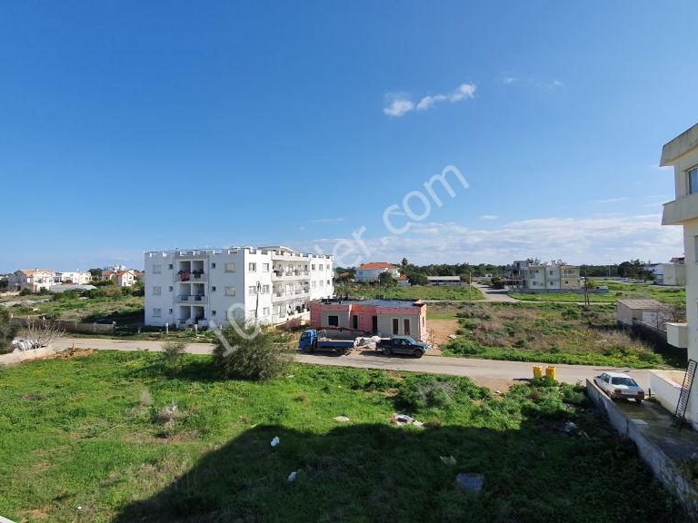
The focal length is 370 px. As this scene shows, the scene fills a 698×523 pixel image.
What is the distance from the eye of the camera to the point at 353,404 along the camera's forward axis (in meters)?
16.0

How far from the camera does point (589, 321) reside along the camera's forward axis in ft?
130

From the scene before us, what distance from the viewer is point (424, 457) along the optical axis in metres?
11.1

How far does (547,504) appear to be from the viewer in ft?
29.5

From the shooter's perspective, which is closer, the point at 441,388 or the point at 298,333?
the point at 441,388

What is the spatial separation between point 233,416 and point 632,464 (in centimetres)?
1316

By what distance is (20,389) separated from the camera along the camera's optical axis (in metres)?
17.6

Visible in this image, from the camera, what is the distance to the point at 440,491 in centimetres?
942

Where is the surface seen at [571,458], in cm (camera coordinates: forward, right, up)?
(1183, 689, -614)

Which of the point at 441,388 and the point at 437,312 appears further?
the point at 437,312

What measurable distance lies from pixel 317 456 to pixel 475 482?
4.30m

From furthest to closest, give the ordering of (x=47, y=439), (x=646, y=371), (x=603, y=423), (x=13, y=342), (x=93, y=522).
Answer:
1. (x=13, y=342)
2. (x=646, y=371)
3. (x=603, y=423)
4. (x=47, y=439)
5. (x=93, y=522)

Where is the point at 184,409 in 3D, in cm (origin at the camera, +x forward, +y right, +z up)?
(1466, -662, -591)

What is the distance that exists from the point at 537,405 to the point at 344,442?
9.48m

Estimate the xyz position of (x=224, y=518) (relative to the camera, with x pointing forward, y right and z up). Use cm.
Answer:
(771, -263, -538)

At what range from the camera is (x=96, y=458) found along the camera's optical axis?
10.4 m

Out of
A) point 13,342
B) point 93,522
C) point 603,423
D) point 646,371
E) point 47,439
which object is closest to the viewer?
point 93,522

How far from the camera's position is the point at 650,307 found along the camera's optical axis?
35370 mm

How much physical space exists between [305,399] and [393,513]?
864 cm

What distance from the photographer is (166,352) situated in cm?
2220

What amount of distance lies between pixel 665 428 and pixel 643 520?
19.9 ft

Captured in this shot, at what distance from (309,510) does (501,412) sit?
1025 cm

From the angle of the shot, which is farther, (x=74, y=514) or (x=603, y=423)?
(x=603, y=423)
